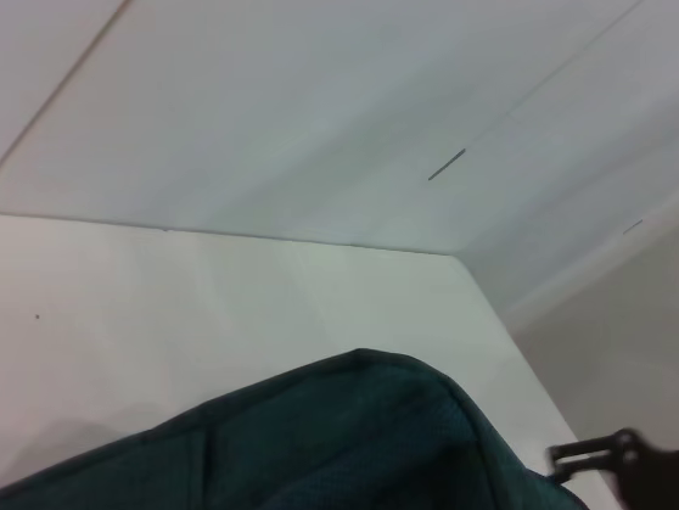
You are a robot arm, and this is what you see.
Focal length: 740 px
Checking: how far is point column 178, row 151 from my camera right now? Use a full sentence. The distance from the camera to point column 178, row 151 is 44.3 centimetres.
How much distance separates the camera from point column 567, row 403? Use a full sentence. From the lens, point column 567, row 403 is about 147.8 centimetres away.
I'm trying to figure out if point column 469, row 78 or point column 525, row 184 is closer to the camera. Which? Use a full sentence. For point column 469, row 78 versus point column 525, row 184, closer to the camera is point column 469, row 78.
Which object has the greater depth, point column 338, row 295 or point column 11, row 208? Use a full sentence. Given point column 338, row 295 and point column 11, row 208, the farther one from the lens is point column 338, row 295.
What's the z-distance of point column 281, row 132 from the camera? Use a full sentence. From the viewpoint of this photo, point column 281, row 132 is 47.7 centimetres away.
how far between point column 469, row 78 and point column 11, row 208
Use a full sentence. Taking depth into account, point column 469, row 78 and point column 11, row 208 are 31.4 centimetres apart.
